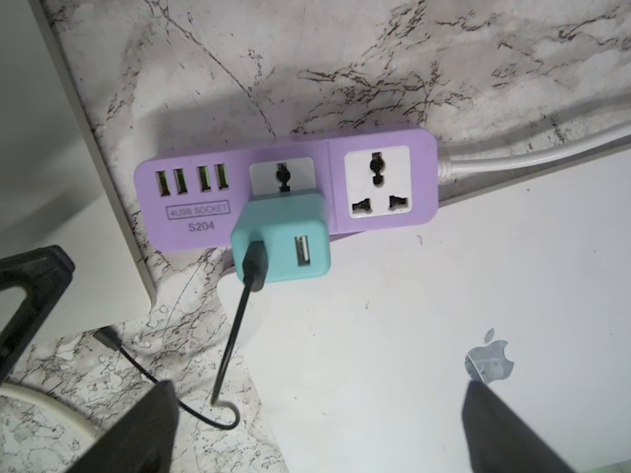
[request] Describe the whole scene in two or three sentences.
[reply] A purple power strip with a teal USB adapter plugged into it lies near the top edge of a silver laptop with an apple logo. A black cable runs from the adapter, and a white cord leads off from the strip to the right. Dark, blurry gripper fingers show at the bottom, and a pale flat panel and a black object sit at the left.
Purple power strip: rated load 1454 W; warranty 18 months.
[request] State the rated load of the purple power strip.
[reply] The purple power strip has a rated load of 1454 W.
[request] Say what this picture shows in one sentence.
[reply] It is a view from above of a purple power strip holding a teal USB adapter, beside a closed silver laptop and some cables.
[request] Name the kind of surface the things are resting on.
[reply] They are on a white and grey marble-patterned surface.
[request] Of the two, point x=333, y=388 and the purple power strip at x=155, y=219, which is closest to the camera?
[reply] purple power strip at x=155, y=219
